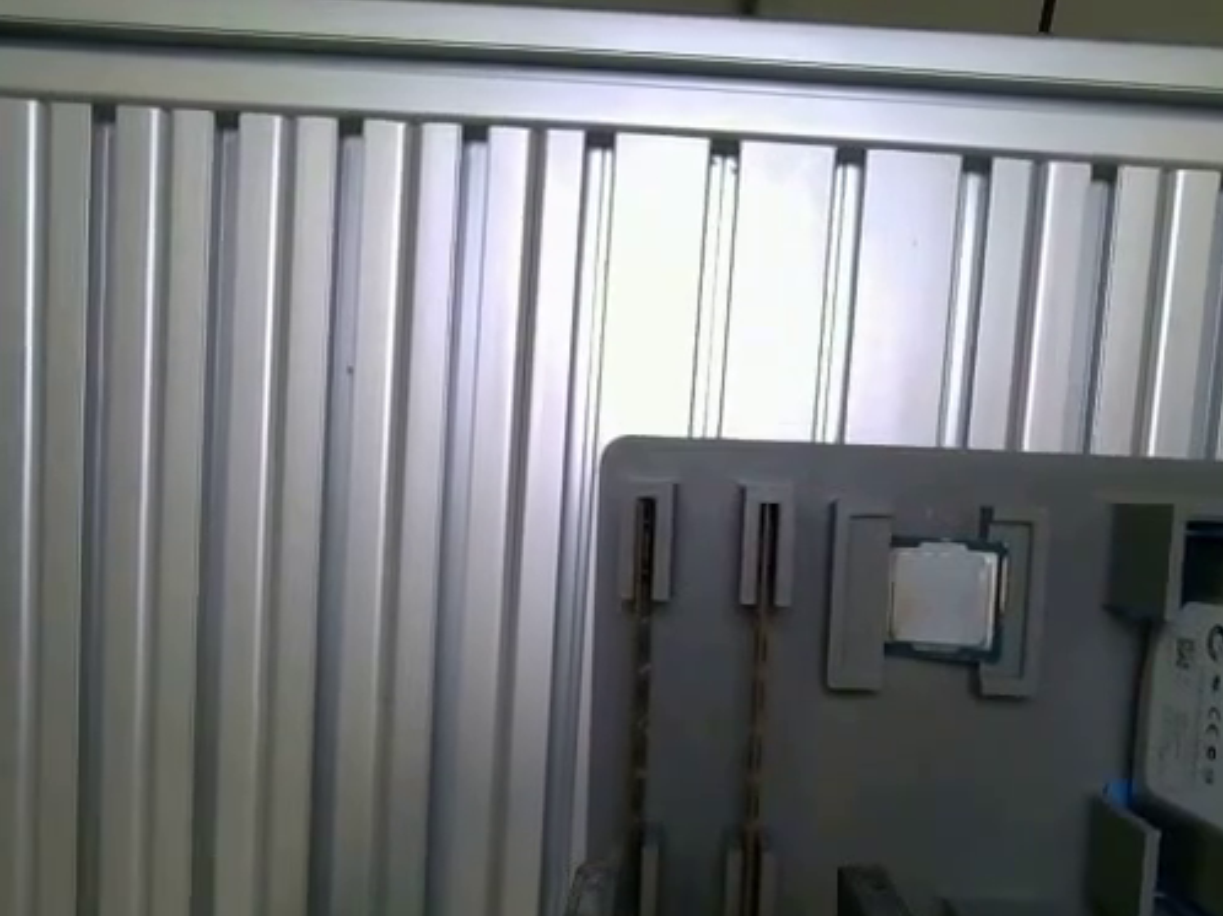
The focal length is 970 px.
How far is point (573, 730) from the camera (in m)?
0.31
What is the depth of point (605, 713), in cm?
30.5
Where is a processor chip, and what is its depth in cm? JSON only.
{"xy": [941, 580], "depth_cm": 29.4}
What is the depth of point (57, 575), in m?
0.32
